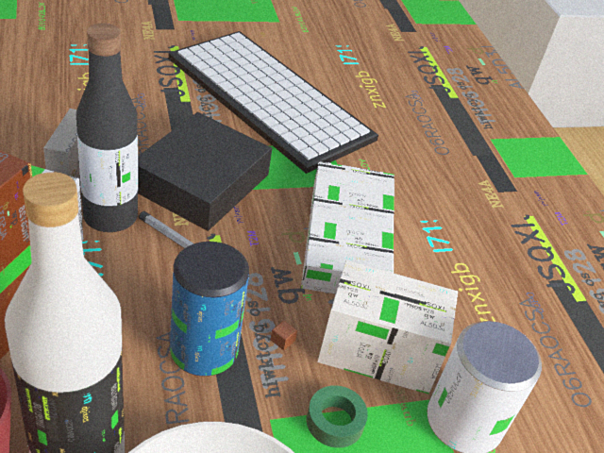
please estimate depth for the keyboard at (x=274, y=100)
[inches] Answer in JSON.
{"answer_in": 41.1}
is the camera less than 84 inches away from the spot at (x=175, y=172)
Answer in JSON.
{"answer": true}
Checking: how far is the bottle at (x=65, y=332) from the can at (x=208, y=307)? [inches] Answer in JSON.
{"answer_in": 6.9}
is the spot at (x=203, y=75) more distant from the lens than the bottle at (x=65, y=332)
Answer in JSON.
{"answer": true}
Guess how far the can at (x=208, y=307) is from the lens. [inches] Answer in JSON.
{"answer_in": 25.8}
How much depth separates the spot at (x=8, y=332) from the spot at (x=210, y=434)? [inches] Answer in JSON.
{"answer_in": 4.9}
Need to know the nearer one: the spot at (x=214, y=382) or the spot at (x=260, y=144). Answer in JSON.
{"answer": "spot at (x=214, y=382)"}
